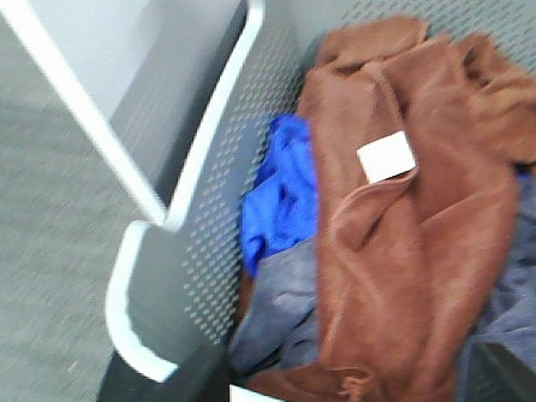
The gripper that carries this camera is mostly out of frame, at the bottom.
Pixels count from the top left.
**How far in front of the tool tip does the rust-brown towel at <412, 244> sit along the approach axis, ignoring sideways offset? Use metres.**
About 0.265 meters along the axis.

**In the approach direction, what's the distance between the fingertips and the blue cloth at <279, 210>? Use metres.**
Something like 0.320 meters.

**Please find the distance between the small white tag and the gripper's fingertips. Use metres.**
I'd put it at 0.296 meters.

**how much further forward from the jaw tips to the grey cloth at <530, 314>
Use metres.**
Roughly 0.229 meters.

